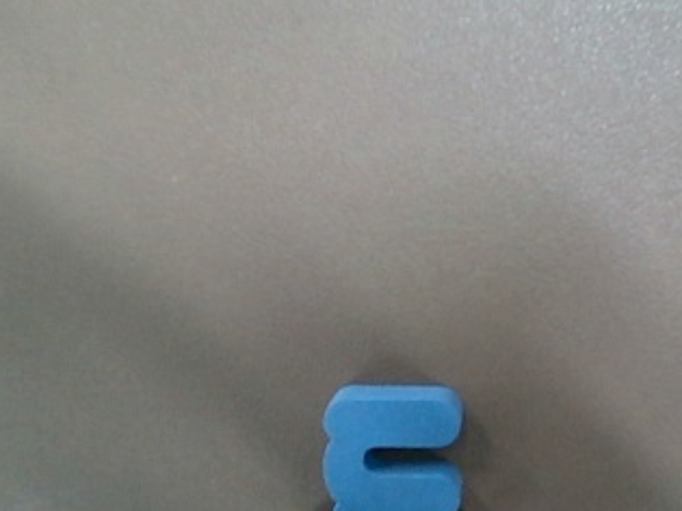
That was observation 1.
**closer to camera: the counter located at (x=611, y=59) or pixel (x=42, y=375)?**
the counter located at (x=611, y=59)

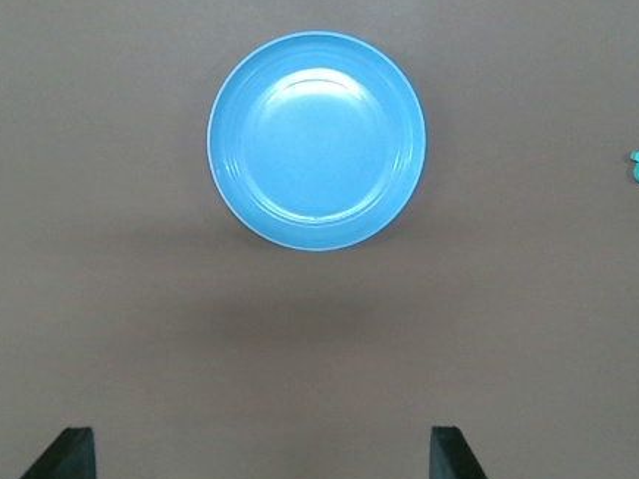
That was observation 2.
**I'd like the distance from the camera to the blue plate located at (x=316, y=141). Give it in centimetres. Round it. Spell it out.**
fifty-three centimetres

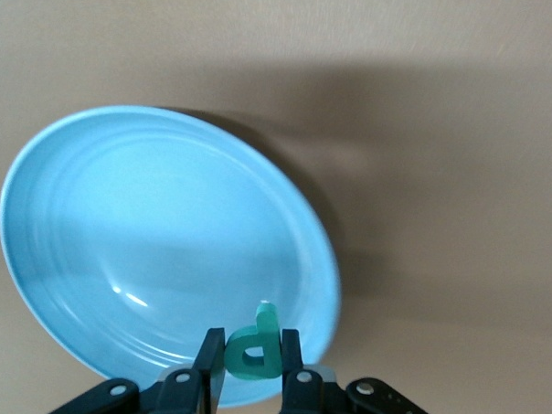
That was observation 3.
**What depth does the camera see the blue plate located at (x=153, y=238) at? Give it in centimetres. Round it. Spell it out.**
twenty-one centimetres

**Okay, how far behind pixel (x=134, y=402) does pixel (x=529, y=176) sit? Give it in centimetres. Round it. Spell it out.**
six centimetres

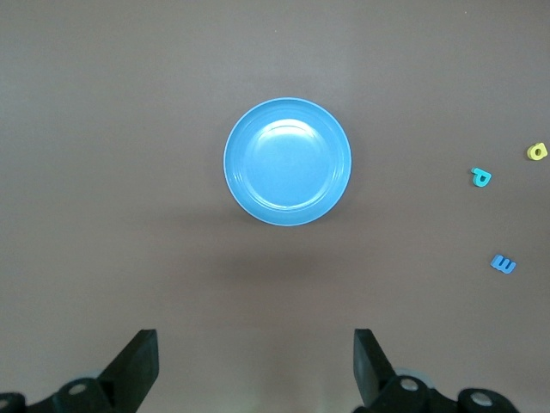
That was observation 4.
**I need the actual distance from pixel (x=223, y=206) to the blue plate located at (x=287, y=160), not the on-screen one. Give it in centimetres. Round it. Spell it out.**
thirteen centimetres

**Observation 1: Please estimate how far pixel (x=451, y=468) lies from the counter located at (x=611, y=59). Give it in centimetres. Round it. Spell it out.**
eight centimetres

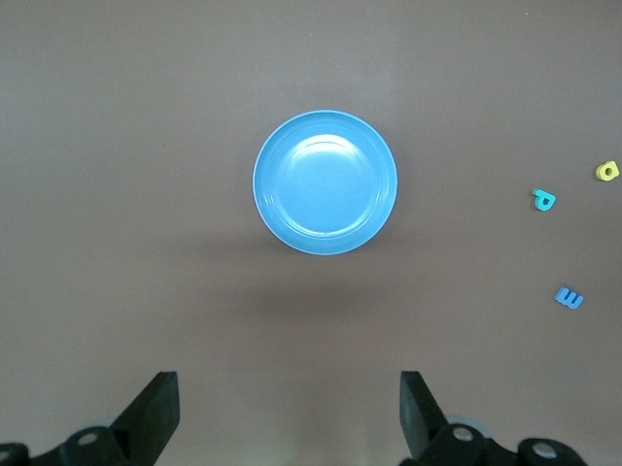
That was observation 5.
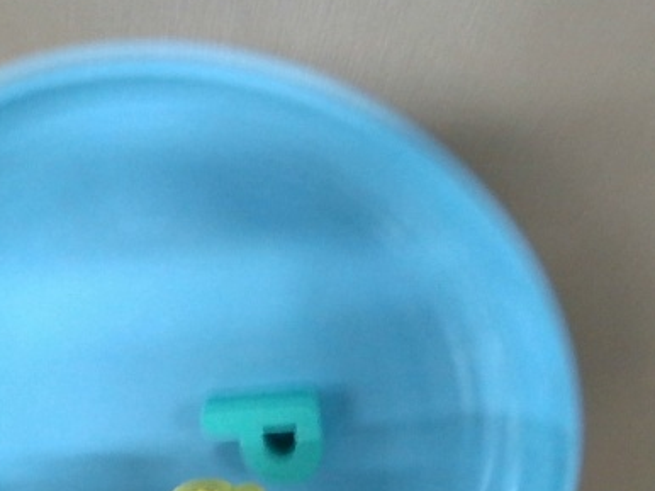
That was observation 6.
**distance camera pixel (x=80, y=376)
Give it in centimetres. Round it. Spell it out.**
sixteen centimetres

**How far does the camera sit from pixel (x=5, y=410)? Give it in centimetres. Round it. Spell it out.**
sixteen centimetres

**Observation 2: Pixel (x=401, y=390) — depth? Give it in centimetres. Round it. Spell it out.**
sixty centimetres

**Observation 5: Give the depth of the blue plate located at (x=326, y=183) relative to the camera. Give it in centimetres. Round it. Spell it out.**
fifty-three centimetres

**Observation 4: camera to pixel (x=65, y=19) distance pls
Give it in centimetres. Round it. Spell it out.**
forty-nine centimetres

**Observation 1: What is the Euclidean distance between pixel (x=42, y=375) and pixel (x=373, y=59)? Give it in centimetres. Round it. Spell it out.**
eight centimetres

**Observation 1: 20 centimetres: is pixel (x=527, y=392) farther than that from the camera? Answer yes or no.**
no

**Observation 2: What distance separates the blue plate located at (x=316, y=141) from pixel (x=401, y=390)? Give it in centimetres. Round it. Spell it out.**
twenty-seven centimetres

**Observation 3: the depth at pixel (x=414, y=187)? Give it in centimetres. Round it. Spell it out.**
eighteen centimetres

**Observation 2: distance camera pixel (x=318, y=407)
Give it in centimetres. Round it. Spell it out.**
sixty centimetres

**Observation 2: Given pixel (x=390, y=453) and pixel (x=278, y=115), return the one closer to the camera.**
pixel (x=278, y=115)

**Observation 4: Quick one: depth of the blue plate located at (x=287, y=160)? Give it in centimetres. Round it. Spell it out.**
fifty-three centimetres

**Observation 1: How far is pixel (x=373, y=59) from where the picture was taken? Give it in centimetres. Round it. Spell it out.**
fourteen centimetres

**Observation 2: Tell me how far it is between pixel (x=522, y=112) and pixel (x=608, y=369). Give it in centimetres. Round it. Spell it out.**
twenty-eight centimetres

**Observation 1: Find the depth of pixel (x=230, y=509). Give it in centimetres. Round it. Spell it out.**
sixteen centimetres

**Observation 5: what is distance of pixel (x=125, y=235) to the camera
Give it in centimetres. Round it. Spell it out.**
fifty-five centimetres

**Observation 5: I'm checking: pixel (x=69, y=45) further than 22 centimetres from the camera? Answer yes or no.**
yes

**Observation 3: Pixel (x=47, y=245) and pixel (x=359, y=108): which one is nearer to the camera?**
pixel (x=359, y=108)

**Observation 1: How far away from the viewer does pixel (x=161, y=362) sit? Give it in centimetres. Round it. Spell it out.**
sixteen centimetres

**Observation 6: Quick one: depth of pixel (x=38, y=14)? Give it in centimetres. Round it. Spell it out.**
fifteen centimetres

